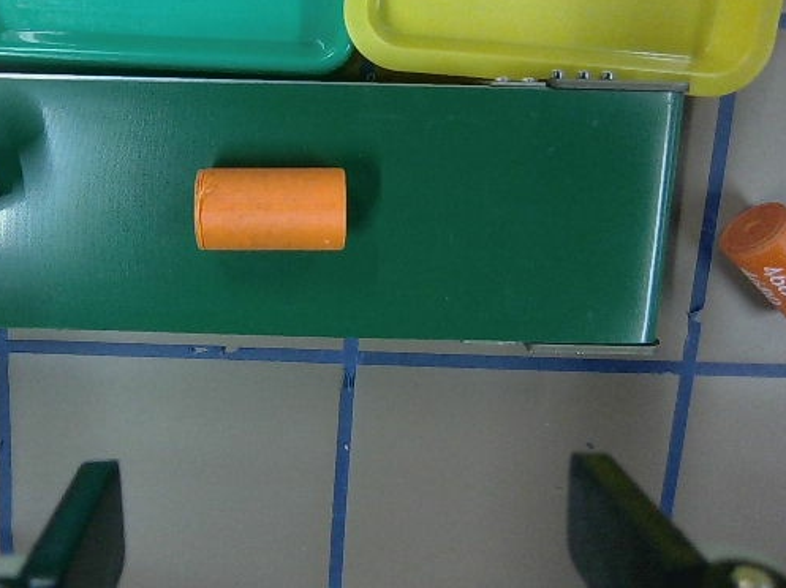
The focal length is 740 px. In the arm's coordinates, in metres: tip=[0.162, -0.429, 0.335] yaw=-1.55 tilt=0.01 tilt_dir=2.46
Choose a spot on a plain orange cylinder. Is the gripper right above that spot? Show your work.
Plain orange cylinder: at (249, 209)
Spot straight below the gripper: (311, 251)
Offset right in the picture: about -0.033 m
Offset up in the picture: about 0.031 m
Picture right, in the arm's axes = (cos(yaw), sin(yaw)) = (cos(-1.55), sin(-1.55)) = (0.021, -1.000)
Picture up, in the arm's axes = (-sin(yaw), cos(yaw)) = (1.000, 0.021)
Move = offset right * picture right + offset up * picture up = -0.033 * (0.021, -1.000) + 0.031 * (1.000, 0.021) = (0.030, 0.034) m
Goal = tip + move = (0.162, -0.429) + (0.030, 0.034) = (0.192, -0.395) m
Length of the move = sqrt(0.030^2 + 0.034^2) = 0.045 m
Lined up (within 0.02 m)? 0.045 >= 0.02, so no
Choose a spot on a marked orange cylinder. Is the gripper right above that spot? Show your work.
Marked orange cylinder: at (755, 239)
Spot straight below the gripper: (311, 251)
Offset right in the picture: about 0.288 m
Offset up in the picture: about -0.007 m
Picture right, in the arm's axes = (cos(yaw), sin(yaw)) = (cos(-1.55), sin(-1.55)) = (0.021, -1.000)
Picture up, in the arm's axes = (-sin(yaw), cos(yaw)) = (1.000, 0.021)
Move = offset right * picture right + offset up * picture up = 0.288 * (0.021, -1.000) + (-0.007) * (1.000, 0.021) = (-0.001, -0.288) m
Goal = tip + move = (0.162, -0.429) + (-0.001, -0.288) = (0.161, -0.717) m
Length of the move = sqrt((-0.001)^2 + (-0.288)^2) = 0.288 m
Lined up (within 0.02 m)? 0.288 >= 0.02, so no
